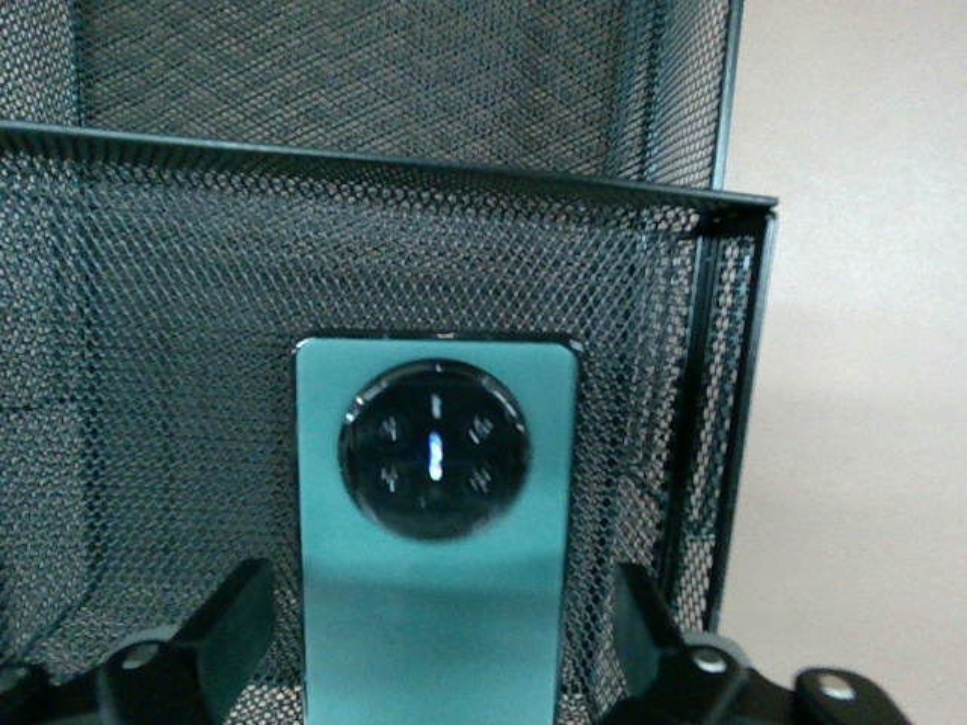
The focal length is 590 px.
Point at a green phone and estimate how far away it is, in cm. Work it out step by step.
Position in the image: (438, 606)
Endpoints: (301, 531), (567, 531)
Size in pixels = 567 - 301 = 266 px
True size ≈ 6.8 cm
Depth = focal length · true size / size in pixels = 590 · 6.8 / 266 = 15.1 cm
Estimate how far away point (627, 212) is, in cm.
15.4
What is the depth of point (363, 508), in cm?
14.6
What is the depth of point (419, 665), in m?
0.156
